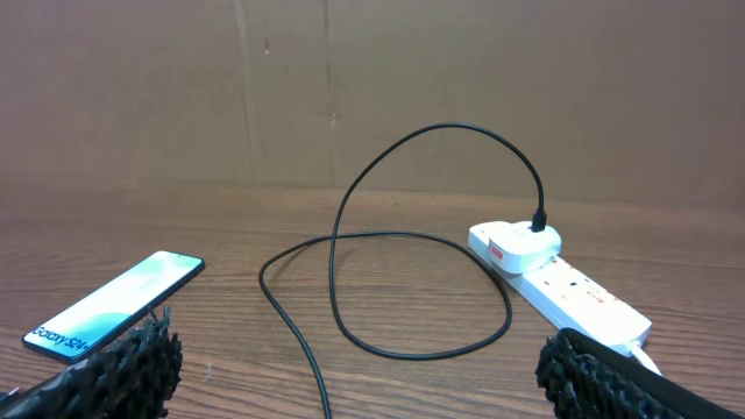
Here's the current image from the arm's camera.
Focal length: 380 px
To shift a digital zoom from framing the white power strip to framing the phone, which horizontal direction must the view pan in the image, right or left?
Left
Measuring x from the photo's centre, increasing to the right, is the white power strip's horizontal error positive or negative?
Positive
Suppose someone pokes the phone so it slides left in the picture; does it go toward the centre or away from the centre of the frame?
Away from the centre
